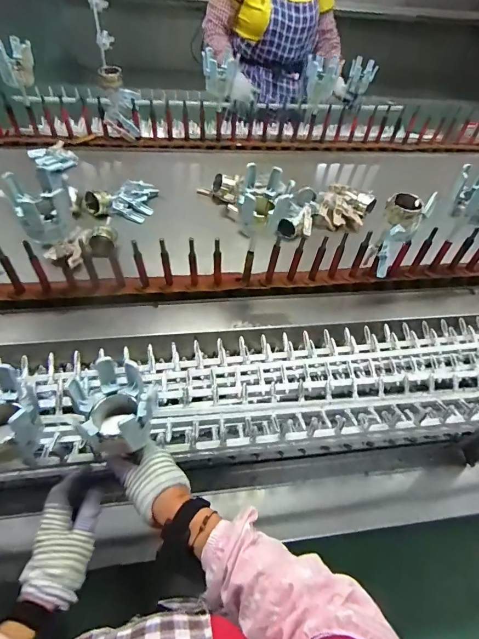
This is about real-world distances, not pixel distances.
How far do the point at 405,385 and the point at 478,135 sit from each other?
1119 millimetres

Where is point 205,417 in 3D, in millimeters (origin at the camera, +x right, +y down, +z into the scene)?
(-62, 179, 656)

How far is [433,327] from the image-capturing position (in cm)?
81.2

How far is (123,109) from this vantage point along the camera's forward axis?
1.103 meters

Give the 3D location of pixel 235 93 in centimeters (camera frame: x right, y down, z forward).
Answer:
(-1.6, -85.3, 135.7)

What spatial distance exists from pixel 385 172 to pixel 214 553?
1421 millimetres

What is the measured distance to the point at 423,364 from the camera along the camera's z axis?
0.762 m

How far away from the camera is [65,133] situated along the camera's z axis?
45.23 inches

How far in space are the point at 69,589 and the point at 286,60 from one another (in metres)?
1.745

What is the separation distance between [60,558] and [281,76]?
1.706 meters

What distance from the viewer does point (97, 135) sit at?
1143 mm

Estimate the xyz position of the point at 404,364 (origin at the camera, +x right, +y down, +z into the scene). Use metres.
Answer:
(0.347, 0.094, 0.758)

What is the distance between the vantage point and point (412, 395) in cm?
70.8

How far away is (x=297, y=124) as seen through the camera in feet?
4.012

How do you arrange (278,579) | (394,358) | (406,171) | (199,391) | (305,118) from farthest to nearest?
(406,171) > (305,118) > (394,358) > (199,391) > (278,579)

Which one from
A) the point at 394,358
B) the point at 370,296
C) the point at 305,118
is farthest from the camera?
the point at 305,118

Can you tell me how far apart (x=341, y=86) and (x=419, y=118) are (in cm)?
40.2

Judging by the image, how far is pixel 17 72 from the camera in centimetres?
98.6

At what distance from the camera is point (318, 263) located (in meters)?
0.795

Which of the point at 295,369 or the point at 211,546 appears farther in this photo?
the point at 295,369

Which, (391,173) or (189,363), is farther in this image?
(391,173)

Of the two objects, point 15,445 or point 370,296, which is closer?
point 15,445

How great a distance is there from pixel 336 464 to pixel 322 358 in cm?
25.1
